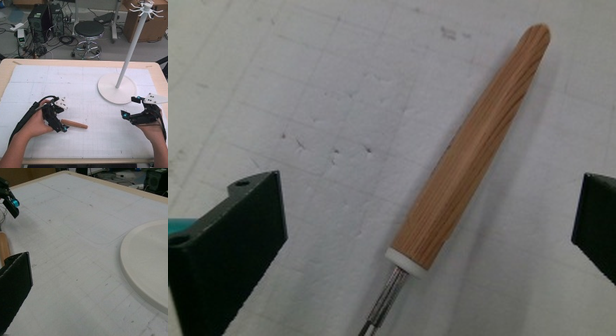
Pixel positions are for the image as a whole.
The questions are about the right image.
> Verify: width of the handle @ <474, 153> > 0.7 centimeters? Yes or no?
Yes.
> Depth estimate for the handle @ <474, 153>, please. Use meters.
0.119
